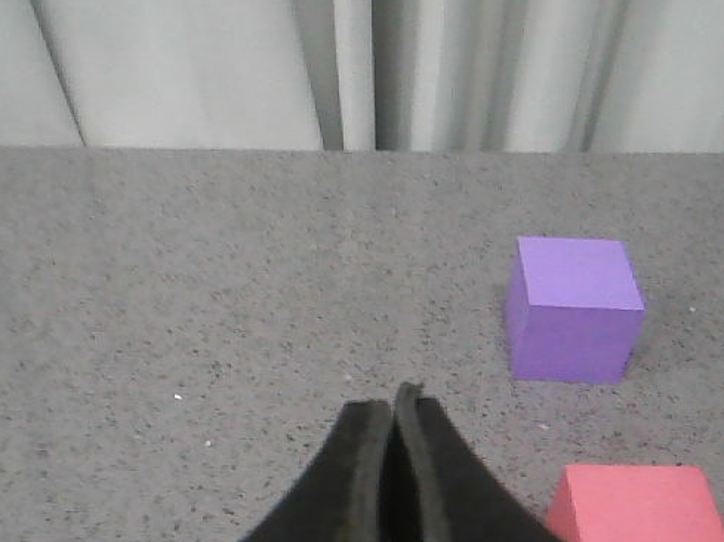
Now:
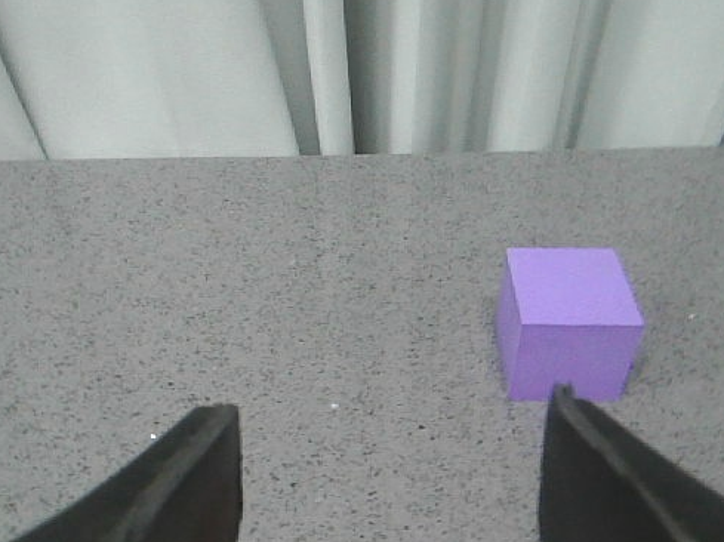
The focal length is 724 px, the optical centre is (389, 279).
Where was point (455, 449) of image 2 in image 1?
[460, 420]
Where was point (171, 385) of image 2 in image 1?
[195, 352]
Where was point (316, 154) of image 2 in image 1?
[339, 149]
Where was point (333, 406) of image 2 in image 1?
[347, 377]
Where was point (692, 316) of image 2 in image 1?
[692, 309]
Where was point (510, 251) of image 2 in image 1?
[521, 239]
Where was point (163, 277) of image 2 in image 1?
[191, 256]
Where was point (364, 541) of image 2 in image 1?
hidden
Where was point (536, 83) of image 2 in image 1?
[552, 86]
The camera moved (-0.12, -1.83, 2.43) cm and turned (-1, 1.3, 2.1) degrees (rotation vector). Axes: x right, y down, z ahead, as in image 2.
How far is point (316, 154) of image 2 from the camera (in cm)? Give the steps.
In image 1: (339, 149)
Lens distortion: small
Corrected for the turn = (339, 149) rotated by (1, -1.3, -2.1) degrees = (317, 138)
Parallax in y = 138 − 154 = -16 px
Pixels from centre = 138 − 279 = -141 px
Depth = (focal length × move down − pixels from centre × move ahead) / parallax = (724 × (-1.83) − (-141) × 2.43) / (-16) = (-1324.92 − (-342.63)) / (-16) = -982.29 / (-16) = 61.4 cm
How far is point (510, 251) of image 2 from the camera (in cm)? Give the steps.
In image 1: (521, 239)
Lens distortion: small
Corrected for the turn = (521, 239) rotated by (1, -1.3, -2.1) degrees = (502, 222)
Parallax in y = 222 − 251 = -29 px
Pixels from centre = 222 − 279 = -57 px
Depth = (focal length × move down − pixels from centre × move ahead) / parallax = (724 × (-1.83) − (-57) × 2.43) / (-29) = (-1324.92 − (-138.51)) / (-29) = -1186.41 / (-29) = 40.9 cm
